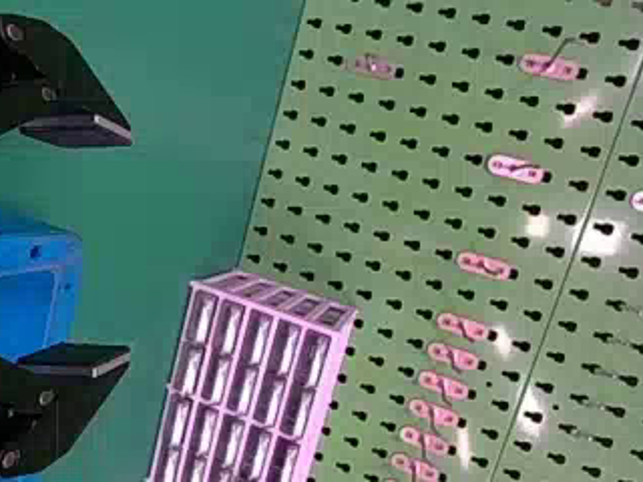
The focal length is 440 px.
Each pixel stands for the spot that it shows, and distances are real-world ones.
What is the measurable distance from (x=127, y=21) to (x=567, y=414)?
2.457 ft

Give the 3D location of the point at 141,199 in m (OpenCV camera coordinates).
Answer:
(-0.187, -0.043, 0.448)

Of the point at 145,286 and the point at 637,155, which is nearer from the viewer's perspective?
the point at 145,286

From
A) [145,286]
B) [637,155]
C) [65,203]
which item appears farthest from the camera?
[637,155]

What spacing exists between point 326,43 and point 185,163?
33.8cm

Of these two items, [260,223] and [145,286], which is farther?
[260,223]

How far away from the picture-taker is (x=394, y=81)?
2.210 ft

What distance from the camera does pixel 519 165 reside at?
0.638 meters

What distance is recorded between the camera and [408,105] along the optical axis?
2.203ft

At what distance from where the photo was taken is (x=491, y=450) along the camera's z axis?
0.676m

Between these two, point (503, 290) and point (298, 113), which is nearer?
point (503, 290)

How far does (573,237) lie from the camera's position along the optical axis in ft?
2.064

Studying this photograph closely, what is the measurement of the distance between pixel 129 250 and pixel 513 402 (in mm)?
590

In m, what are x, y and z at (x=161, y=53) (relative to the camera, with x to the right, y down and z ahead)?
(-0.152, -0.179, 0.408)

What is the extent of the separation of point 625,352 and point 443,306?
0.854ft

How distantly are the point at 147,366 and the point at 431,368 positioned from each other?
0.423 meters

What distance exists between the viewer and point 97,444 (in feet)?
1.643

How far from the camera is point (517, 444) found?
2.202ft

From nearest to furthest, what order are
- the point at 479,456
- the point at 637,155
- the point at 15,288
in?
the point at 15,288, the point at 637,155, the point at 479,456

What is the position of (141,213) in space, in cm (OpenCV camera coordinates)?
(-19.0, -2.9, 45.5)

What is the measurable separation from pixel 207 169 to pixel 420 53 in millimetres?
370

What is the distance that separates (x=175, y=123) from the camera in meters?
0.465

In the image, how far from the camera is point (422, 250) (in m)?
0.680
